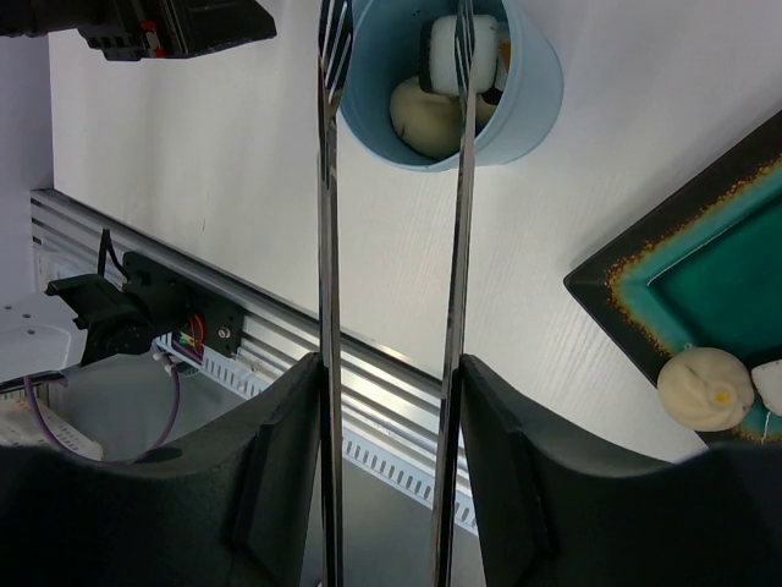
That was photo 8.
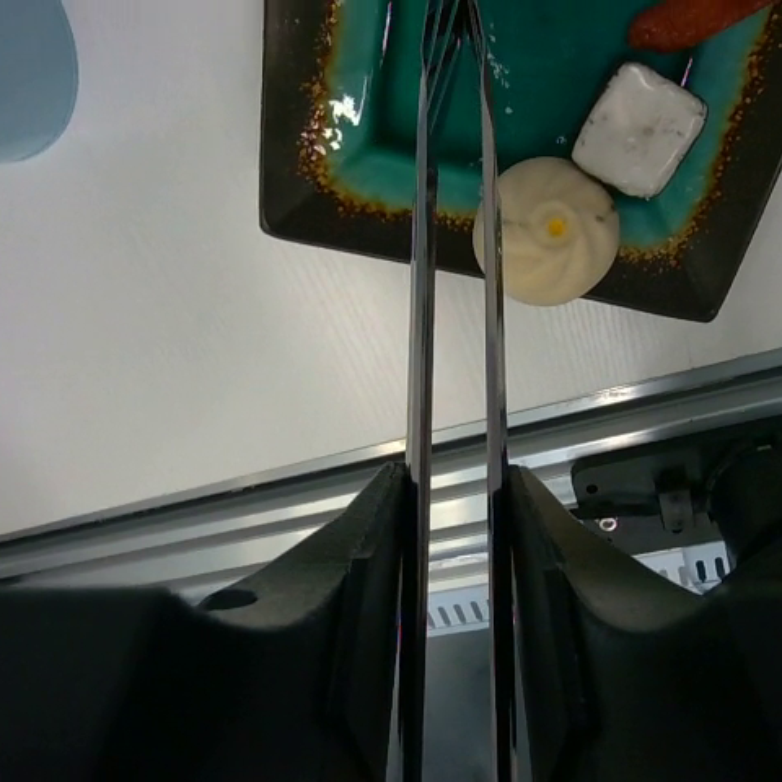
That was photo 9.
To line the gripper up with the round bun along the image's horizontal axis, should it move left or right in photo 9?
Right.
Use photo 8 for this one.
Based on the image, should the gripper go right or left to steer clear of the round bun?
Left.
